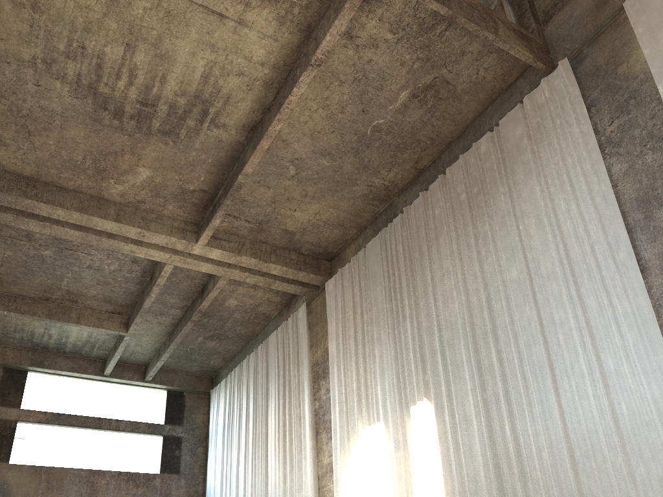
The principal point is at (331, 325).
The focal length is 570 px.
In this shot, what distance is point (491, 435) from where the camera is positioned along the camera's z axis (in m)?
8.75

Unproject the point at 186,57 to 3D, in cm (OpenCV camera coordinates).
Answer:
(-240, -443, 939)

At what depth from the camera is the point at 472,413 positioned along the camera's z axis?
9206 millimetres

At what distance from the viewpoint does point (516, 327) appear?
28.8 ft

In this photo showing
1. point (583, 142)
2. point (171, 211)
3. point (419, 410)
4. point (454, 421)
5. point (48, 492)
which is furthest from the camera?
point (48, 492)

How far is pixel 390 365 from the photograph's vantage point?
451 inches

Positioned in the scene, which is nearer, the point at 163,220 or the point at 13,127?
the point at 13,127

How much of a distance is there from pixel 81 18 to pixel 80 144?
2.79 meters

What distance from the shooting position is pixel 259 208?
12988 millimetres

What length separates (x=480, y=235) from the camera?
391 inches

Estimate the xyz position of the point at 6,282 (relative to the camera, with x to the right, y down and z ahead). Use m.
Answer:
(-8.76, -1.16, 15.32)

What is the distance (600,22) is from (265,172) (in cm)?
654

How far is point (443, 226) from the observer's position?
10.9 metres

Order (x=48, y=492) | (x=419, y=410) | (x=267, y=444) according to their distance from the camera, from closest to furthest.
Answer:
(x=419, y=410) → (x=267, y=444) → (x=48, y=492)

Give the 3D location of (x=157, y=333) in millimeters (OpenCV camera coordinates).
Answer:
(-5662, 266, 18462)

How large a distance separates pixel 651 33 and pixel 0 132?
10.9 meters

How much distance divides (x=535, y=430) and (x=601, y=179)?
3.63 m

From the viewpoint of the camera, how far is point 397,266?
11.9 meters

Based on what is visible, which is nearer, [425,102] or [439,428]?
[439,428]

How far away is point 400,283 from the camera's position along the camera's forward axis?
1176 centimetres

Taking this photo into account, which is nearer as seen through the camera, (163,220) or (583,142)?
(583,142)

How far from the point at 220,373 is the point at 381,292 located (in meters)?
10.8

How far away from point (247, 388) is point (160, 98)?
1012 centimetres
